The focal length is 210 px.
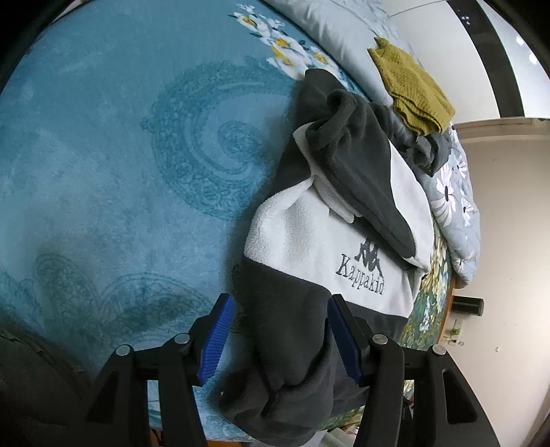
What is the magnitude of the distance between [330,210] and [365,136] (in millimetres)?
99

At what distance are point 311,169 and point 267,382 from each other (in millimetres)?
185

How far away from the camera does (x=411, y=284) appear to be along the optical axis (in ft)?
1.067

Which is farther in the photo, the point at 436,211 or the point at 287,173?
the point at 436,211

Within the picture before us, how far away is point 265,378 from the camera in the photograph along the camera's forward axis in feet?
0.474

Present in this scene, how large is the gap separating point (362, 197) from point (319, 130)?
0.081m

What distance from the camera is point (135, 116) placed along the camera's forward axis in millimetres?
121

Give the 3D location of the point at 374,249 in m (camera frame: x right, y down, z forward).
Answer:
(0.135, 0.013, 0.273)

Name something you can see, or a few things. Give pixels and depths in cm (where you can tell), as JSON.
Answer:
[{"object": "grey floral quilt", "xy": [454, 193], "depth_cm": 50.3}, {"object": "mustard knit garment", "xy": [413, 86], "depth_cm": 28.4}, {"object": "bed", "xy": [103, 154]}]

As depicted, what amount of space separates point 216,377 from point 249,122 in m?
0.234

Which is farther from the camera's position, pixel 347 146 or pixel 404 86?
pixel 404 86

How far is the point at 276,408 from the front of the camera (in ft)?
0.434

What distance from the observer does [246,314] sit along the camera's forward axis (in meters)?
0.164

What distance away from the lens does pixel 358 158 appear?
20.3 cm

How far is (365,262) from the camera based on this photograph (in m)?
0.262

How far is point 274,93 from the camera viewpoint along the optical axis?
0.197m

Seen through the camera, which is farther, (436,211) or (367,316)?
(436,211)

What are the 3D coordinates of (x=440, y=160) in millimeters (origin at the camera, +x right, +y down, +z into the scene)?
(365, -178, 341)
